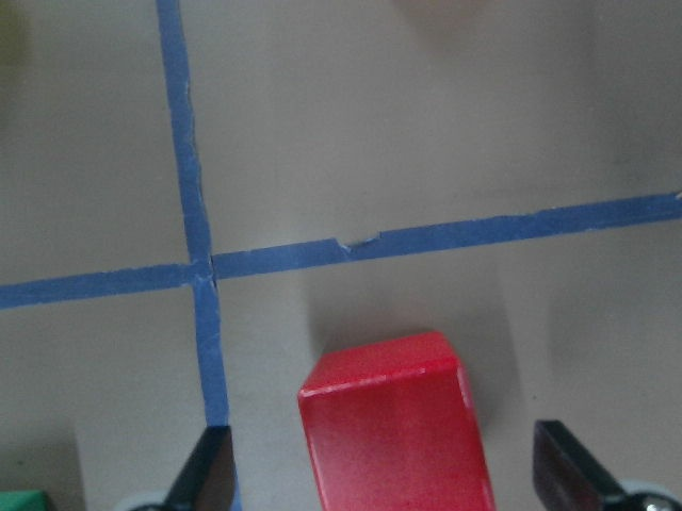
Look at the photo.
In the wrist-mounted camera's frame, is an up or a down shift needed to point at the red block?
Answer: up
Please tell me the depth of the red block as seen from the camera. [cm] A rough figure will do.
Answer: 14
